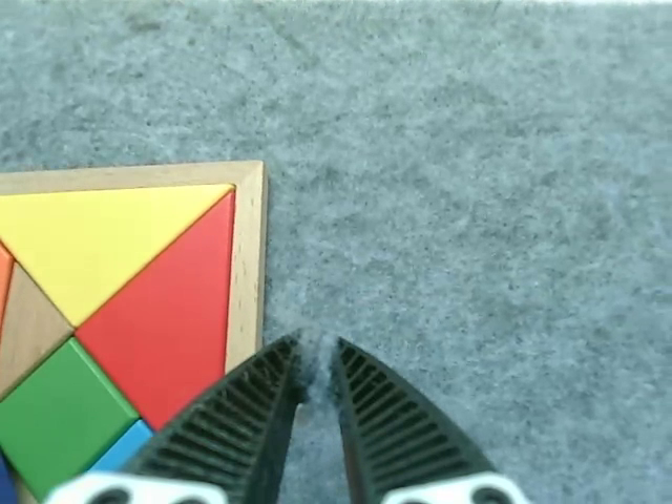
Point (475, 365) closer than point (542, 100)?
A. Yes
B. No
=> A
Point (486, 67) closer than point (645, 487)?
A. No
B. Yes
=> A
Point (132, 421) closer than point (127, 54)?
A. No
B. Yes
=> B
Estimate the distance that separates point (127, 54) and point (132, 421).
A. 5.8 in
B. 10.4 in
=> A
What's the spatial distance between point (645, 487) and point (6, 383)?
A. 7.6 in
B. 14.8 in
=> A
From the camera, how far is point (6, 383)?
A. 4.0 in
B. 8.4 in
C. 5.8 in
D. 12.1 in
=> C
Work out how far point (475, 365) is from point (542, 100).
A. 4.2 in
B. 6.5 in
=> A
